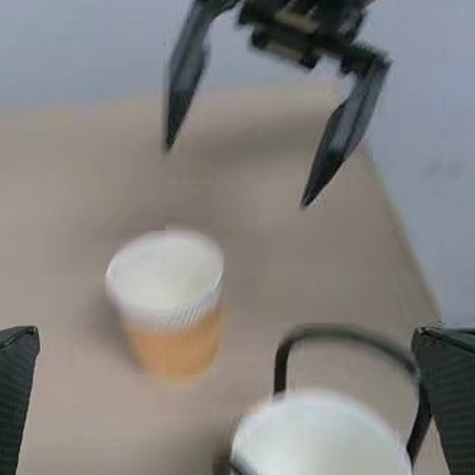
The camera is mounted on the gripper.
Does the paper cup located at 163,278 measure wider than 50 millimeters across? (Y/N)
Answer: Y.
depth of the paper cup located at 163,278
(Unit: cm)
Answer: 38.3
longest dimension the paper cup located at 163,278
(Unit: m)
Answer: 0.099
